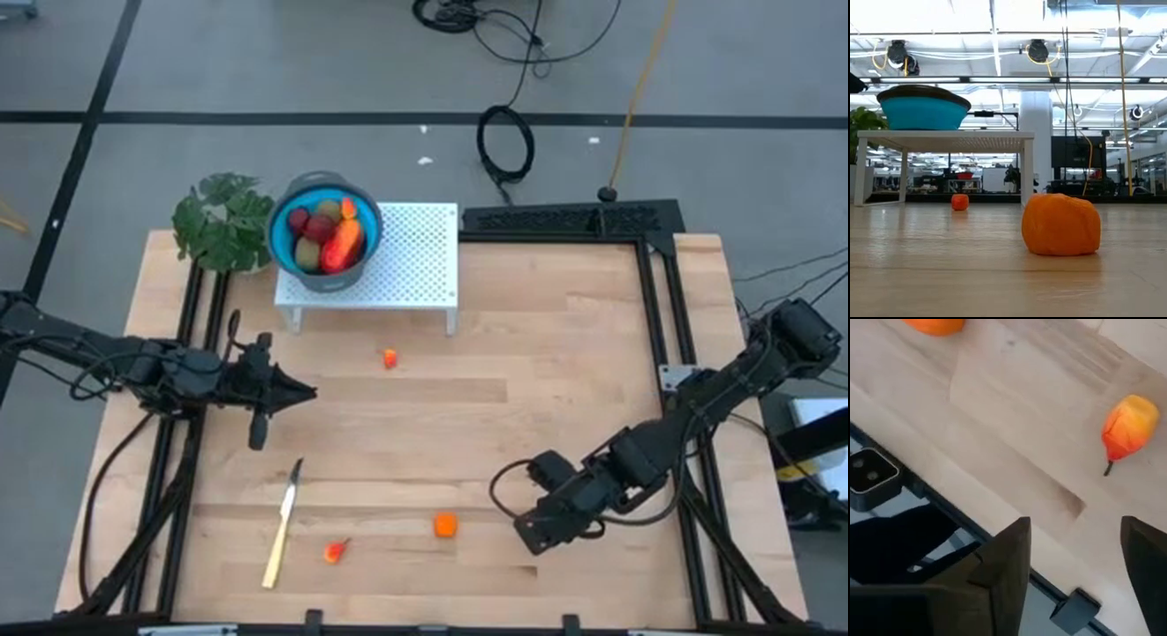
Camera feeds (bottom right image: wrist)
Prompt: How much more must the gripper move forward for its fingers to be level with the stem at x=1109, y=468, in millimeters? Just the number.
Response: 72

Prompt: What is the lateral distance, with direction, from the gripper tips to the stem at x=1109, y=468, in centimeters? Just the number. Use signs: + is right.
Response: +2.8

